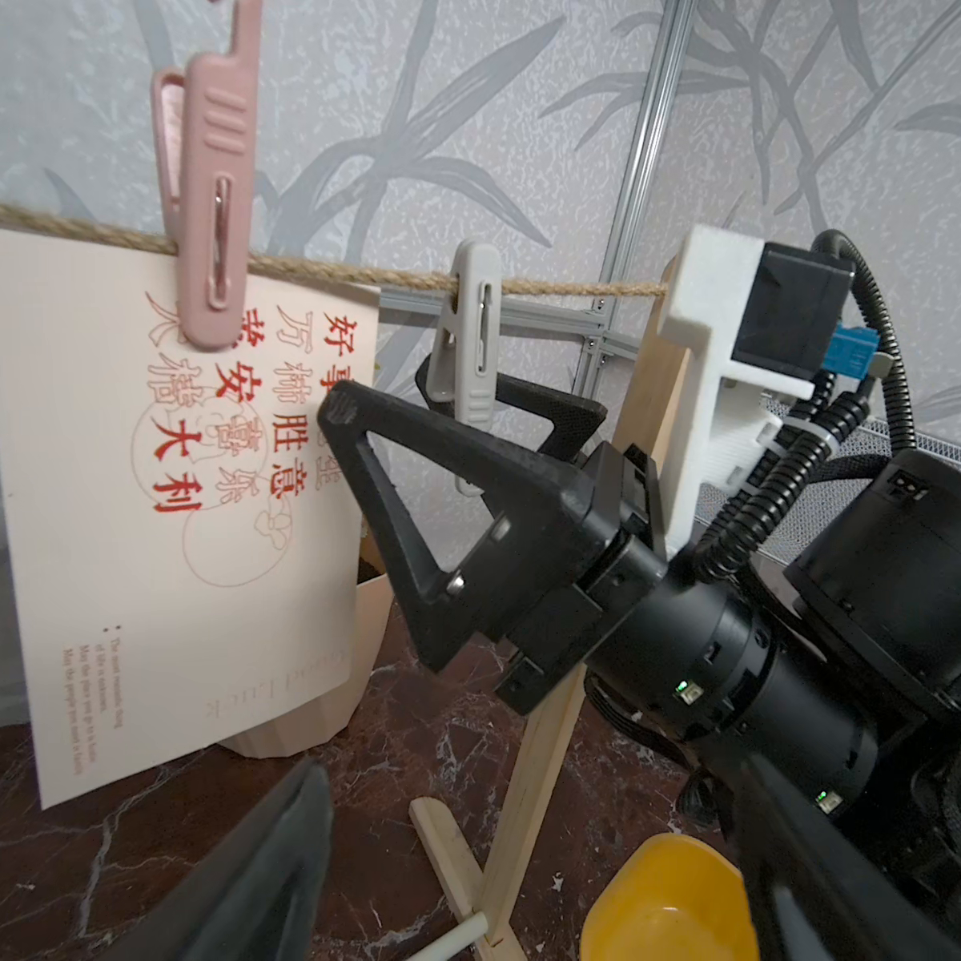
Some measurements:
Along the gripper's pointing direction, would the pink plastic clothespin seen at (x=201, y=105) lie beyond a 10 cm advance? True or false? false
sideways offset the pink plastic clothespin vs gripper
Give it in centimetres. 6.9 cm to the left
How far should the fingers shift up or down, in the wrist frame, to be in line with the pink plastic clothespin? Give it in centimetres. 10.2 cm up
